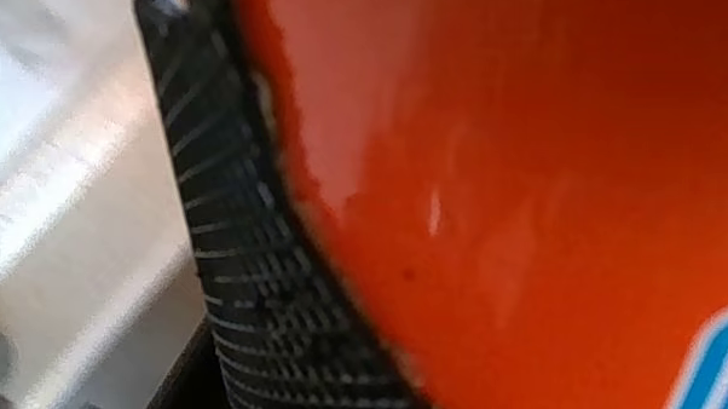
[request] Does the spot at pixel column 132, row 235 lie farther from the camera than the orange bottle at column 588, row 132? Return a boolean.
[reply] true
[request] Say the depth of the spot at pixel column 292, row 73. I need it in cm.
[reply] 5.3 cm
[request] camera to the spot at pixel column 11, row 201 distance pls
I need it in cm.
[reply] 47.3 cm
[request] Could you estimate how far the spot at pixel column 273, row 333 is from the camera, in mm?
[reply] 65 mm
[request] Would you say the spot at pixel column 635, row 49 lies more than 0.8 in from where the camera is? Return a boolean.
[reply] true
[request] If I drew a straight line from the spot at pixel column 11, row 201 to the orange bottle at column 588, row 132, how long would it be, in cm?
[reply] 48.0 cm
